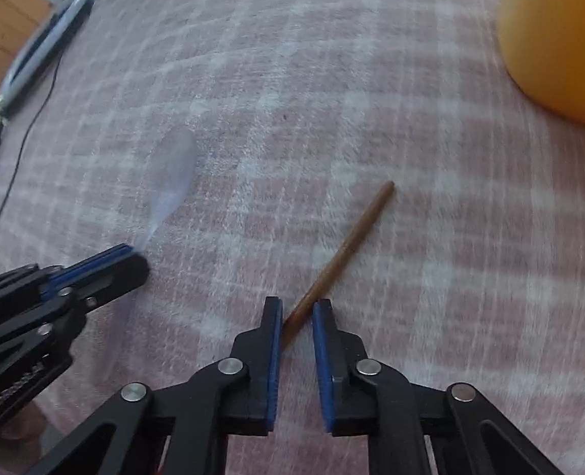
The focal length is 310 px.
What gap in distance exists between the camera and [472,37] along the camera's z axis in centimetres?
12.6

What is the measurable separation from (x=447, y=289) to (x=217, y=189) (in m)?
0.12

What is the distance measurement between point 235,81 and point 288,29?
0.05 metres

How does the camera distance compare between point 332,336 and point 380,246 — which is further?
point 380,246

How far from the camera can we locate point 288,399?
0.12 meters

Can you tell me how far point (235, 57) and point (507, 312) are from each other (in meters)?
0.20

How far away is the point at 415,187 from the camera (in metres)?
0.12

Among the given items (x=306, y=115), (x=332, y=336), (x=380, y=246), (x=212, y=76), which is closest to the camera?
(x=332, y=336)

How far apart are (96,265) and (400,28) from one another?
0.21m

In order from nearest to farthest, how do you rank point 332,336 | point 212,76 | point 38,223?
point 332,336
point 212,76
point 38,223

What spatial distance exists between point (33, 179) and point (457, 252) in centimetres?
36.6

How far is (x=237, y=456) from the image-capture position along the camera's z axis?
0.413 ft

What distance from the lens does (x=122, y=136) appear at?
193 mm

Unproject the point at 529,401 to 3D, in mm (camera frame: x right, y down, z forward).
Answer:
(100, 71, 90)

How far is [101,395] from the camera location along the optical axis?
0.524 ft

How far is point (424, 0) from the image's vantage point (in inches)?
5.46

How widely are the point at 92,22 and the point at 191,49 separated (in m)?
0.27

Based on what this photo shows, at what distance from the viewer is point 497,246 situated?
10.8 centimetres

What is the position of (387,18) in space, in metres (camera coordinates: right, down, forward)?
(0.056, -0.129, 0.144)

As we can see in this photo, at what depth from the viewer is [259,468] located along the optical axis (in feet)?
0.40

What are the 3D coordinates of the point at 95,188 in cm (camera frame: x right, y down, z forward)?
(-14.4, -3.4, 19.3)

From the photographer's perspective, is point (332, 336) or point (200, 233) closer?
point (332, 336)

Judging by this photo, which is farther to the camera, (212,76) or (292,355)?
(212,76)
